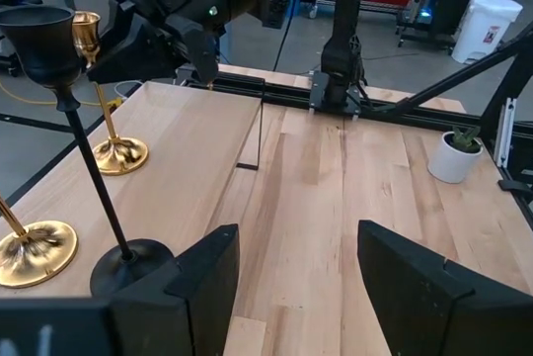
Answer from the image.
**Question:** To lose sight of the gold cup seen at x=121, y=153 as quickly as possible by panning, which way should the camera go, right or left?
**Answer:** Right.

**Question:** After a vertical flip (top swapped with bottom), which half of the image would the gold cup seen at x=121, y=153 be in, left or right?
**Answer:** Left.

